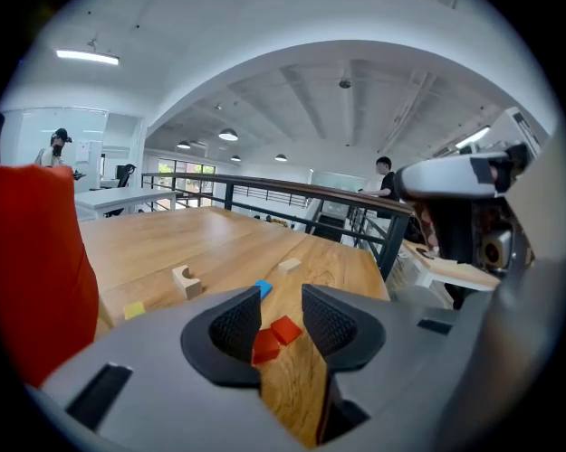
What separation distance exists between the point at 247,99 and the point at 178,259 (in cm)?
459.1

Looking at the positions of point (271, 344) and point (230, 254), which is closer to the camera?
point (271, 344)

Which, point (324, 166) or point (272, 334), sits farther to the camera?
point (324, 166)

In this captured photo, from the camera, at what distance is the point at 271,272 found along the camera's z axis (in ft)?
1.019

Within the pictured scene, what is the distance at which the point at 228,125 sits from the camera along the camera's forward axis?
4.248 metres

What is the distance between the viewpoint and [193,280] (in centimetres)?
19.8

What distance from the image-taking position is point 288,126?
442.7 centimetres

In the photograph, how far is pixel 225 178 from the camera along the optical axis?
1.056 meters

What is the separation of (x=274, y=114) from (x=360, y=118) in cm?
273.7

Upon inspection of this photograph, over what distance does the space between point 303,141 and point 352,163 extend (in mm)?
2382

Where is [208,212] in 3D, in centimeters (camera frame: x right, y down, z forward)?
(-41.5, -7.1, 70.5)

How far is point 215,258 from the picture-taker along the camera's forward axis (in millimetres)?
318

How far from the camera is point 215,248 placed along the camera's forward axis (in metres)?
0.369

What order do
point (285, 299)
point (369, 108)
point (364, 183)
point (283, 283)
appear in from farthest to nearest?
point (364, 183) > point (369, 108) > point (283, 283) > point (285, 299)

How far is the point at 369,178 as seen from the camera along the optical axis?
5122mm

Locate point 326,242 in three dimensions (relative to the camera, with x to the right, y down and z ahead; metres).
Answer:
(0.184, 0.072, 0.562)

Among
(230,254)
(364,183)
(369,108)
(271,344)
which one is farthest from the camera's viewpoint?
(364,183)

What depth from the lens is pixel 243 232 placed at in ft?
1.708

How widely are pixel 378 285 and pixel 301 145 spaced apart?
6574 mm

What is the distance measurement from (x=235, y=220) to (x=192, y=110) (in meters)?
5.043

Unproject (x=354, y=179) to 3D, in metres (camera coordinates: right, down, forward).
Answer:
(3.172, -2.053, 5.442)

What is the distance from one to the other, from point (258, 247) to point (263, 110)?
4874 mm
